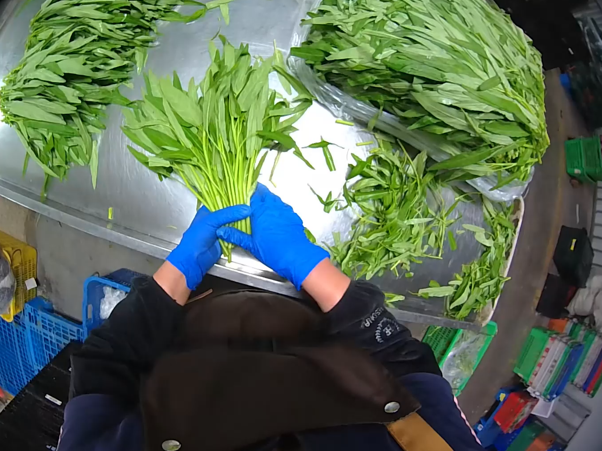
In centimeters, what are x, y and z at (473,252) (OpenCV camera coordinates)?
(46.5, 7.0, 62.3)

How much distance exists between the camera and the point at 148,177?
1.425 feet

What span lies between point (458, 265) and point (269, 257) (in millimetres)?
519

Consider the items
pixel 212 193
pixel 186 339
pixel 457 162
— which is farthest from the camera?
pixel 457 162

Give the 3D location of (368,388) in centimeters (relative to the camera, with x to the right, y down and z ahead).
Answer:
(6.9, 15.4, 22.1)

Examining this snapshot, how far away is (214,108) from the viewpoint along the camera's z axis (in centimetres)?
38.8

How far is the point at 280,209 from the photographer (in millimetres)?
393

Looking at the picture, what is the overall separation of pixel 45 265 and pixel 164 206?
4.523ft

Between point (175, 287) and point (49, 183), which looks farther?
point (49, 183)

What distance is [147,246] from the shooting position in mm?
427

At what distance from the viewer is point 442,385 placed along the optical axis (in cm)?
25.3

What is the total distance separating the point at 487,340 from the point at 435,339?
422mm

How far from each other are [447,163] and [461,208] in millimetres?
199

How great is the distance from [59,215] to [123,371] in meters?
0.36

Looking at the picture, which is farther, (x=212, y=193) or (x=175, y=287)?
(x=212, y=193)

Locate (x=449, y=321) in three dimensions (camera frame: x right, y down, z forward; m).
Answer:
(0.379, 0.235, 0.580)

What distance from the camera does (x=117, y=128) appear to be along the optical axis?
0.41 meters

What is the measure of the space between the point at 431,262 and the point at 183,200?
1.811 feet

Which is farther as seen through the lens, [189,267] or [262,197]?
[262,197]

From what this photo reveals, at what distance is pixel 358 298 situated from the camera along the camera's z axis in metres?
0.33

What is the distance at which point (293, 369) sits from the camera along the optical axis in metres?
0.23

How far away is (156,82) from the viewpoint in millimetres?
414

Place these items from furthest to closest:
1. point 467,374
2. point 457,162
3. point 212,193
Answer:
point 467,374, point 457,162, point 212,193
